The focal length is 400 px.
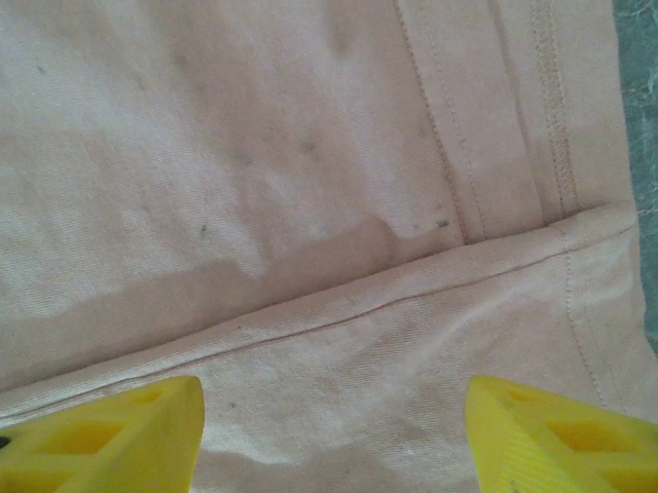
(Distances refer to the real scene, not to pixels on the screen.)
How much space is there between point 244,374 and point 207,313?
0.93 inches

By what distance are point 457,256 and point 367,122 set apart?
0.167 ft

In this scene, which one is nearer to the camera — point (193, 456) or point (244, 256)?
point (193, 456)

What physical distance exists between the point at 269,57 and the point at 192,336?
88 millimetres

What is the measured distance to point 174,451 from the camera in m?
0.078

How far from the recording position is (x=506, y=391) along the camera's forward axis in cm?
8.0

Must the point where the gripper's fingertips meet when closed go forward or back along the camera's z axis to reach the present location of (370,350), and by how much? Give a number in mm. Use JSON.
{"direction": "forward", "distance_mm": 41}

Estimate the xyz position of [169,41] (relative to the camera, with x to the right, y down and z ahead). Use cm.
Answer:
(-4.6, -5.6, 11.1)

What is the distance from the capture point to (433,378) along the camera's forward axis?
5.44 inches

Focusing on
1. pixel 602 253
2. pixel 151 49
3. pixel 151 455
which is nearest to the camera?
pixel 151 455

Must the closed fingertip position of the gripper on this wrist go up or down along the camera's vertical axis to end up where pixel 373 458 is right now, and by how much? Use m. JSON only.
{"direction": "down", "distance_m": 0.042}

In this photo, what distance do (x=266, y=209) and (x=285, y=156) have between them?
0.017m

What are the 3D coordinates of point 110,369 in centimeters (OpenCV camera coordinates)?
(-7.0, 4.0, 12.6)

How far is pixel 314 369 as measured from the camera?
134 millimetres

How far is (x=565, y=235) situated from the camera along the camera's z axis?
0.132 m

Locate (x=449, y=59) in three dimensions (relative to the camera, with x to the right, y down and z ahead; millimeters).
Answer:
(35, -55, 119)

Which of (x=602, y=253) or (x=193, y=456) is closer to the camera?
(x=193, y=456)

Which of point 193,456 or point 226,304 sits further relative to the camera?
point 226,304

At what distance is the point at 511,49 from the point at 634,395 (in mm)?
132

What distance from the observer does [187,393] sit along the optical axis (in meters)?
0.084

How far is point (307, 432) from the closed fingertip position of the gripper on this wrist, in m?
0.055

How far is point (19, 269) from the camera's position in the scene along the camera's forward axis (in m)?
0.119

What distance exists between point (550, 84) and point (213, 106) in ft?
0.336

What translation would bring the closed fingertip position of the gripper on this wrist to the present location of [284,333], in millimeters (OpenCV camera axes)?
(-16, -6, 36)

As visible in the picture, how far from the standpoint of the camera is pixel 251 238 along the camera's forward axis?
0.124m

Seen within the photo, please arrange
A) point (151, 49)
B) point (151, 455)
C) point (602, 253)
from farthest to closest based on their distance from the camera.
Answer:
1. point (602, 253)
2. point (151, 49)
3. point (151, 455)

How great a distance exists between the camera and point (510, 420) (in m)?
0.071
